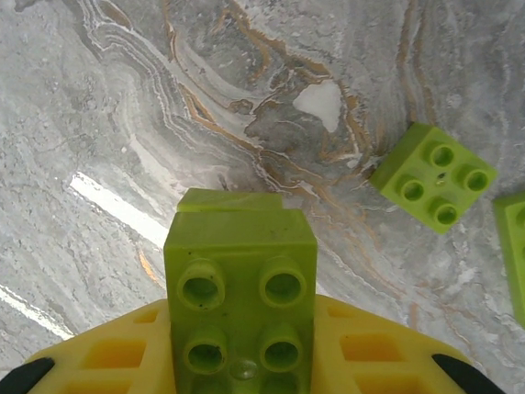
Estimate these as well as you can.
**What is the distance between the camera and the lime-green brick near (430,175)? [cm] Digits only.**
13.5

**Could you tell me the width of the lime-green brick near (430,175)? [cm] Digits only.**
3.5

